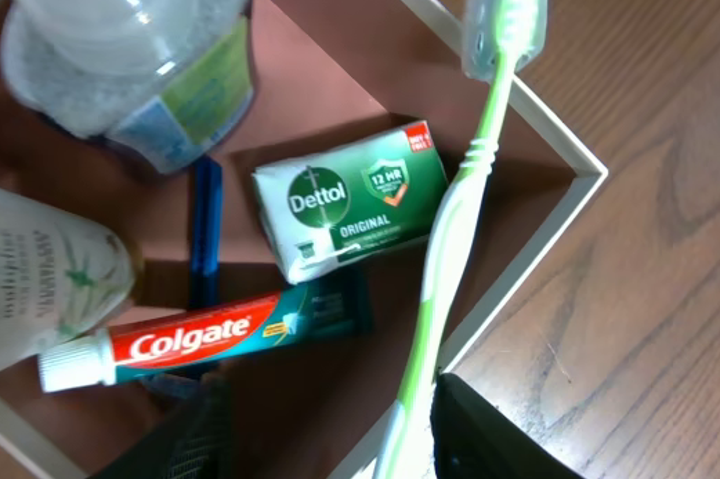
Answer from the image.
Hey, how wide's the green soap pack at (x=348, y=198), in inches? 2.0 in
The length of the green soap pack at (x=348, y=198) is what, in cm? 8.7 cm
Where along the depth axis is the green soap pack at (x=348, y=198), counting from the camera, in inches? 8.0 in
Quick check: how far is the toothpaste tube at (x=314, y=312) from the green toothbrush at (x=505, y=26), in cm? 13.6 cm
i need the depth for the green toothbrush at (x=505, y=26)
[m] 0.129 m
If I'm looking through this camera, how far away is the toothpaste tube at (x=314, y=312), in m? 0.208 m
